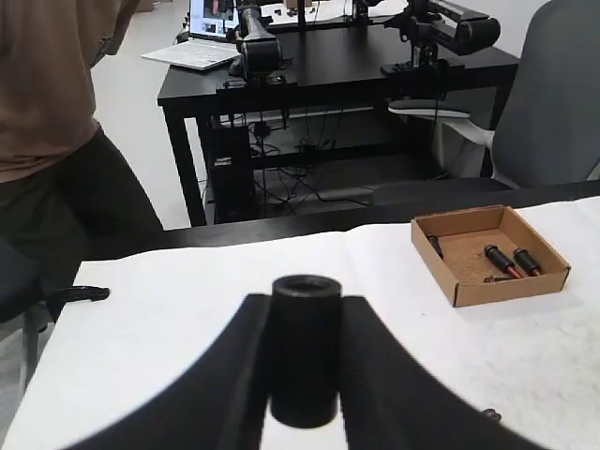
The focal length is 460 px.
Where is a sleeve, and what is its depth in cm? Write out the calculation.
Position in the image: (307, 355)
Endpoints: (304, 275), (304, 427)
Size in pixels = 427 − 275 = 152 px
Physical size ≈ 3.6 cm
Distance from the camera = focal length × physical size / size in pixels = 460 × 3.6 / 152 = 10.9 cm
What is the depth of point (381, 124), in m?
2.750
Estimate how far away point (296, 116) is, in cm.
298.8
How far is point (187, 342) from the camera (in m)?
0.571
